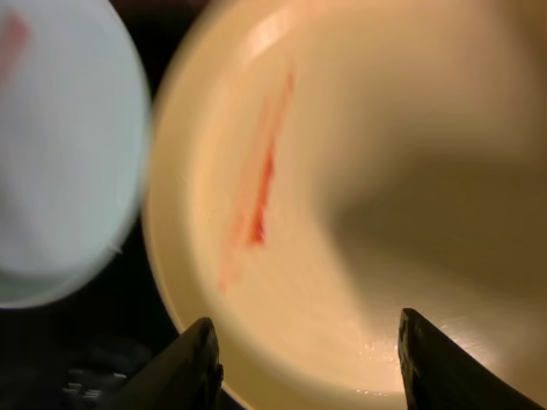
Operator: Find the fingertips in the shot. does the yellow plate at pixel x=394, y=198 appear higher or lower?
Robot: Higher
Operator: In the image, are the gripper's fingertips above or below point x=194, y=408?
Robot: Above
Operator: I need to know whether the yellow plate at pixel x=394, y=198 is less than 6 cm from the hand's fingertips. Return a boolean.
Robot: False
